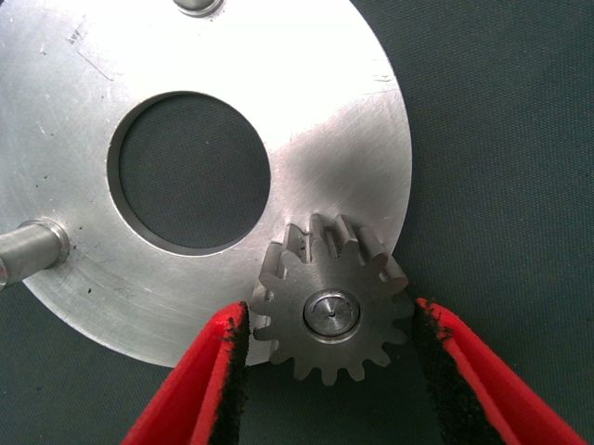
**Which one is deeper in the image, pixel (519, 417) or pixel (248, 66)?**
pixel (248, 66)

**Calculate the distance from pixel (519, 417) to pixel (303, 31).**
roughly 10.3cm

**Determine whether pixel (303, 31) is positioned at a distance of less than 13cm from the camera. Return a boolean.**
true

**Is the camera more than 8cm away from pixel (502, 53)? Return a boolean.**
true

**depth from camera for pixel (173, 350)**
roughly 12.4cm

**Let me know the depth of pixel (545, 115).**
roughly 11.1cm

